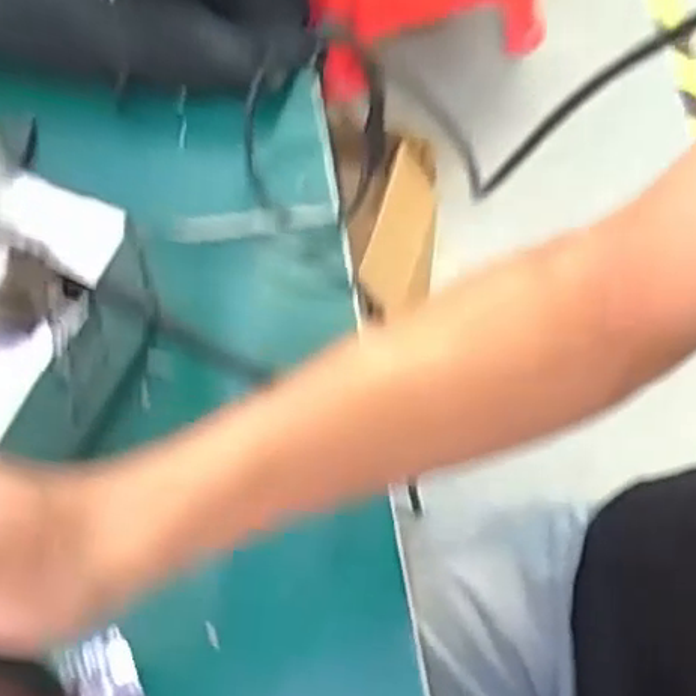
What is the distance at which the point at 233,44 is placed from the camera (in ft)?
1.859

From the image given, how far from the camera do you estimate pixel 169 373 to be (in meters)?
0.498

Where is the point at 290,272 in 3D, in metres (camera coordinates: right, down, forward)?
(-0.030, -0.037, 0.521)

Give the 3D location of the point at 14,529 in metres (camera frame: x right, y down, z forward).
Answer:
(-0.082, 0.046, 0.228)

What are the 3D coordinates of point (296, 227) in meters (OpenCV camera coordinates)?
(-0.027, -0.063, 0.538)

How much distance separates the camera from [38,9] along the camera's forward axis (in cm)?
56.7

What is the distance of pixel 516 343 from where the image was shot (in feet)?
1.155

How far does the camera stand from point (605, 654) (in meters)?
0.497

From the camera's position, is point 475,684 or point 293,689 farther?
point 475,684

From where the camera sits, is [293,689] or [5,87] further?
[5,87]

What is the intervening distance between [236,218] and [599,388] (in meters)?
0.247

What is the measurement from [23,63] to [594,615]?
460mm

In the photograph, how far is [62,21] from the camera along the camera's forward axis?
0.570 m

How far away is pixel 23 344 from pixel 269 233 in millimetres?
173

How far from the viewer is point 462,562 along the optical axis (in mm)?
597

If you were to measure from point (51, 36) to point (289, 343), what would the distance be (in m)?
0.222

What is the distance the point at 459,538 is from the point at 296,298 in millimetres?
204

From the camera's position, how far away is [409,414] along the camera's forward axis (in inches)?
13.50

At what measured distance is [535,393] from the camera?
14.28 inches

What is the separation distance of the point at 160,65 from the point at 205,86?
0.028m
